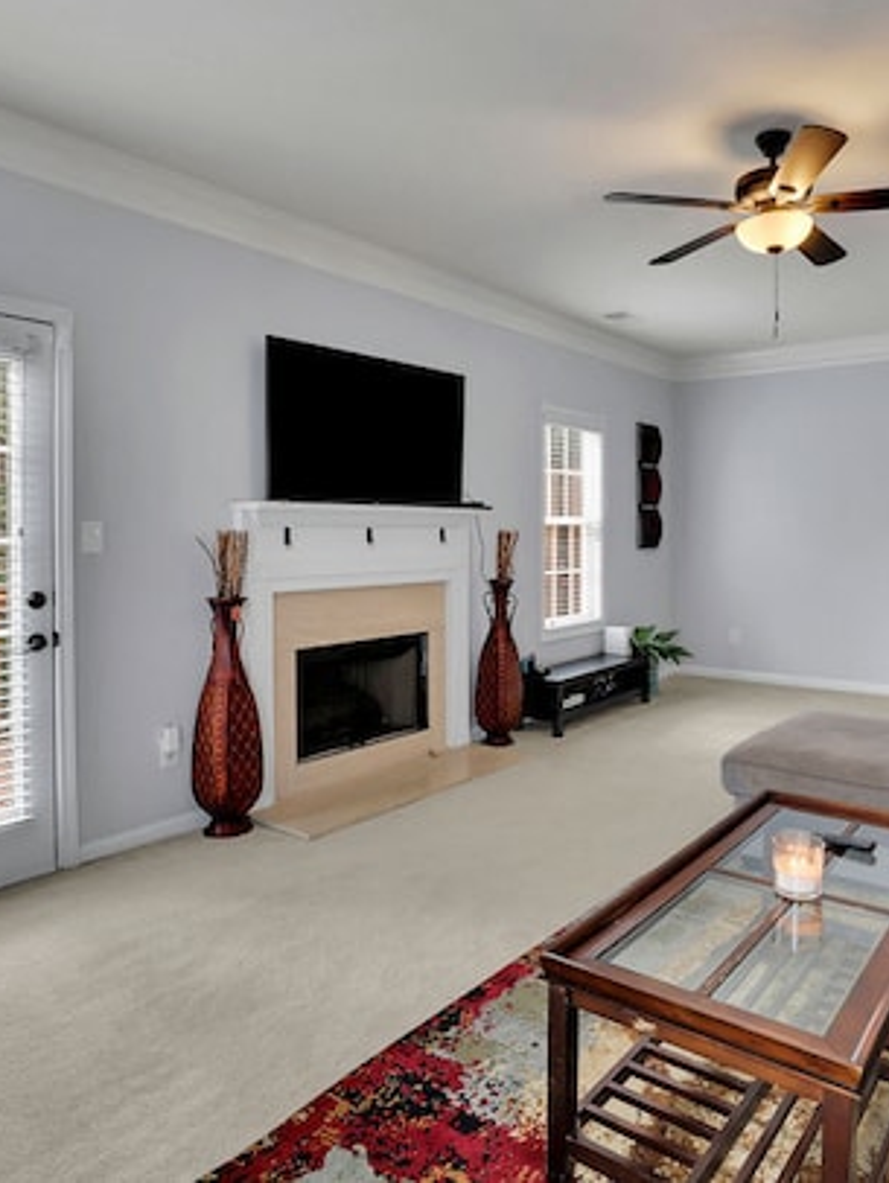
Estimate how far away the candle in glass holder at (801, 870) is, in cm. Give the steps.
Opposite edges: (798, 829), (798, 902)
Actual size ≈ 17.0 cm
Size in the image = 902 − 829 = 73 px
Focal length ≈ 850 px
Depth = focal length × actual size / size in the image = 850 × 17.0 / 73 = 197.9 cm
